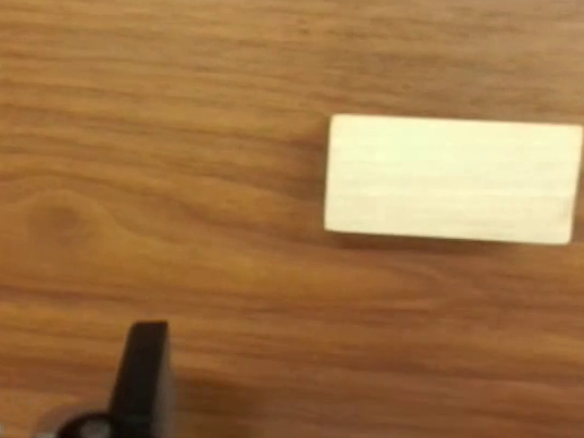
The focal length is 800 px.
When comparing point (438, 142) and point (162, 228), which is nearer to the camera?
point (438, 142)

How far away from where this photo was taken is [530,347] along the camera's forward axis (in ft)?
0.792

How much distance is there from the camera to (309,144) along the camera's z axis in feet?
0.778

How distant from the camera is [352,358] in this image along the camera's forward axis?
245mm

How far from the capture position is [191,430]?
0.825 feet

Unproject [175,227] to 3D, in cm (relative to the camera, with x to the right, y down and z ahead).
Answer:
(-3.6, 0.3, 24.3)

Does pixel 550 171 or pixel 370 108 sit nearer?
pixel 550 171

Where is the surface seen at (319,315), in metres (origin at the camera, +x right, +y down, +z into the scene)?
(0.008, 0.030, 0.244)

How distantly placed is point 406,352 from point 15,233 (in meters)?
0.126

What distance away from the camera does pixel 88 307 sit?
248 mm

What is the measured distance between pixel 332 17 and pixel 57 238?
106mm

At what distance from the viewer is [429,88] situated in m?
0.233

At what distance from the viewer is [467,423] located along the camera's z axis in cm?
24.6

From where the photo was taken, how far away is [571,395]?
0.243 metres

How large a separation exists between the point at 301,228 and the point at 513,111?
0.069 meters

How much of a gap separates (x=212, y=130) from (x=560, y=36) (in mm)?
102

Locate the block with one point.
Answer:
(455, 179)
